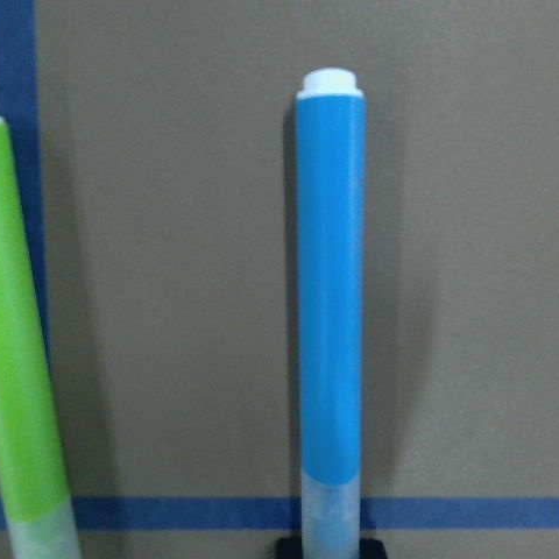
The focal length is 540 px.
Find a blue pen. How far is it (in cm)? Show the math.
Location: (331, 291)
Endpoints: (298, 313), (361, 313)
Size in pixels = 361 - 298 = 63 px
True size ≈ 1.5 cm
Depth = focal length × true size / size in pixels = 540 × 1.5 / 63 = 12.9 cm
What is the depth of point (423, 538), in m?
0.15
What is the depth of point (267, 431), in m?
0.14
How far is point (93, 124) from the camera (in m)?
0.13
